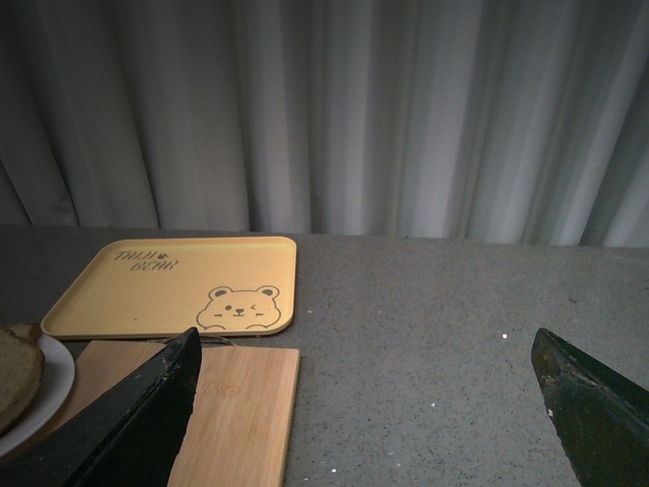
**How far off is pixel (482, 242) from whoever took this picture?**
about 27 inches

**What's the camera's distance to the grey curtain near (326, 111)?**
about 25 inches

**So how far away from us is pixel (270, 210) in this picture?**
about 28 inches

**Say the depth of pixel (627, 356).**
about 18 inches

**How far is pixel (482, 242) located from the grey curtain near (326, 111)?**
about 14 inches

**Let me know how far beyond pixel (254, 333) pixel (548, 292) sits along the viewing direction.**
about 3 inches

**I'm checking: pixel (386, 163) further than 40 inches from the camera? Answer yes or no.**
no

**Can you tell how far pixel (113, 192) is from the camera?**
about 27 inches

